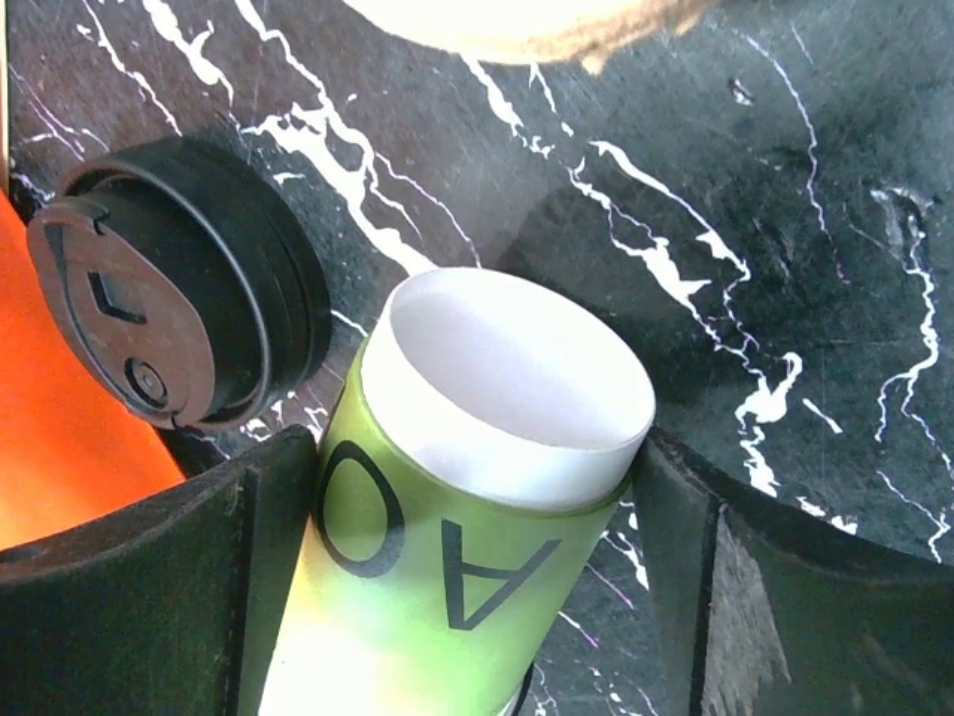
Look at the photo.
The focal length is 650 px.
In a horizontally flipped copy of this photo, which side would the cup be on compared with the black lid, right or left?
left
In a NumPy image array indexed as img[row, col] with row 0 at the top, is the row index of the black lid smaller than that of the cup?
yes
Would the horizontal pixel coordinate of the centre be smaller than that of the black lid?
no
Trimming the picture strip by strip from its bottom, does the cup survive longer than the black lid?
no
